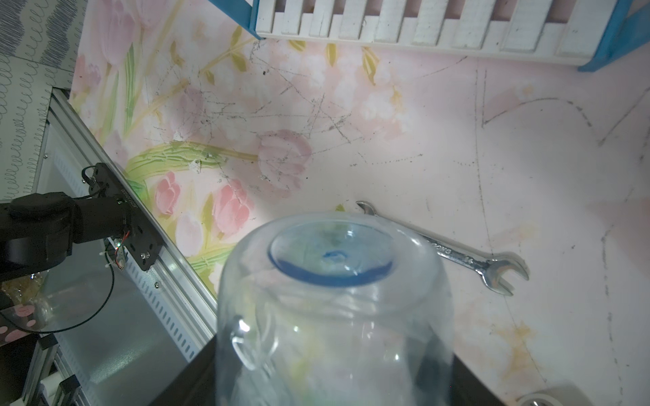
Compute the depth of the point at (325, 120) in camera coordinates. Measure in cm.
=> I'd say 23.8 cm.
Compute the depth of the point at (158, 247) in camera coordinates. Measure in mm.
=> I'd estimate 369 mm.
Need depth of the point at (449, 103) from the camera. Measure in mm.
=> Close to 192 mm.
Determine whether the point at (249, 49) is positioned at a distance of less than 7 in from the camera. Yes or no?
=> No
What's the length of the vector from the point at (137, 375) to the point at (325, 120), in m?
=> Around 0.568 m.
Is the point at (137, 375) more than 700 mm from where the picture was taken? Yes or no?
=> No
